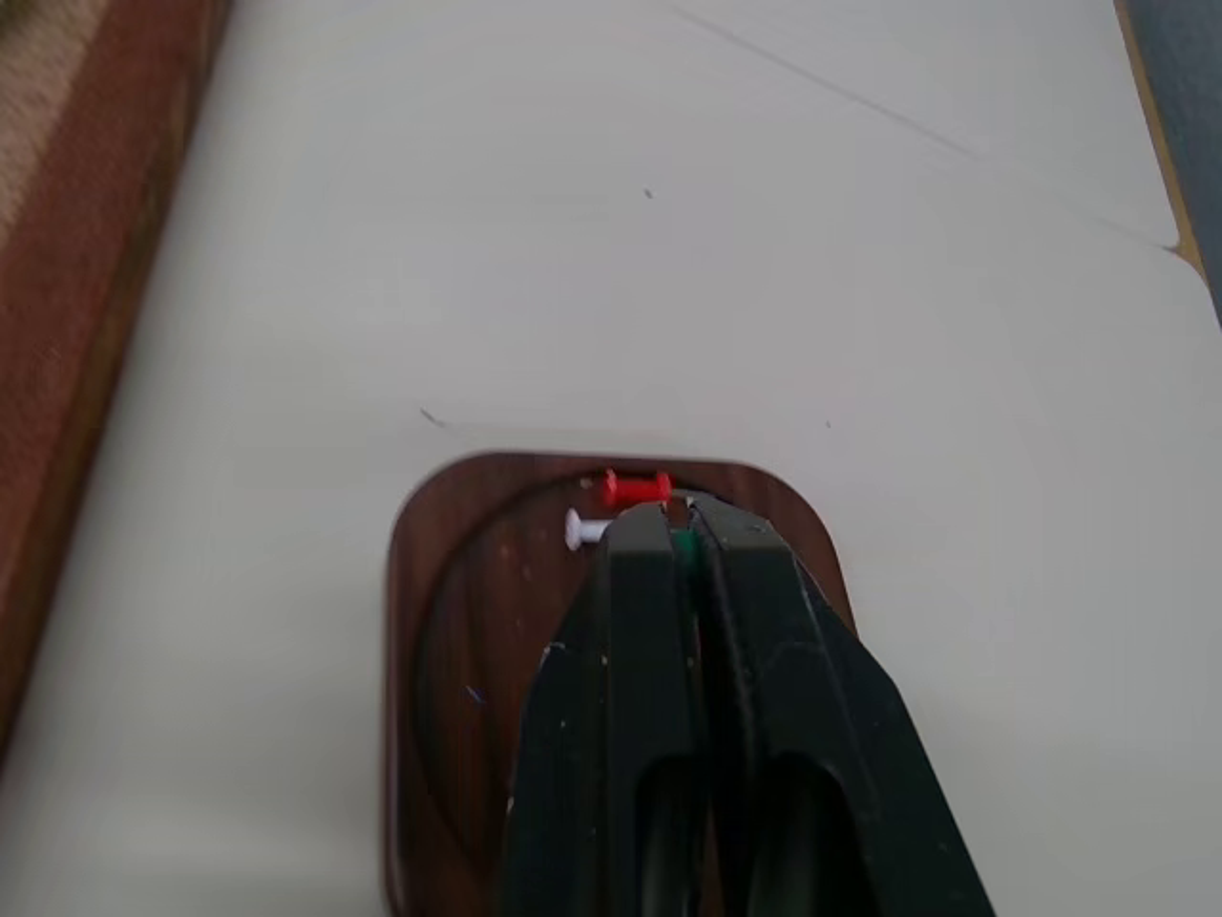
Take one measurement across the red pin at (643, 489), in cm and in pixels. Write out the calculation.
Physical size ≈ 1.4 cm
Edge pixels: (602, 489), (671, 489)
Size in pixels = 671 - 602 = 69 px
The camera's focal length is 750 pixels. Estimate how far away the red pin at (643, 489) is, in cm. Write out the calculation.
Depth = focal length · physical size / size in pixels = 750 · 1.4 / 69 = 15.2 cm
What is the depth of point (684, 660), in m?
0.064
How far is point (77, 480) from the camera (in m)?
0.119
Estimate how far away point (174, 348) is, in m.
0.139
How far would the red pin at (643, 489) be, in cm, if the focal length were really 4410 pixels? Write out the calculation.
Depth = focal length · physical size / size in pixels = 4410 · 1.4 / 69 = 89.5 cm
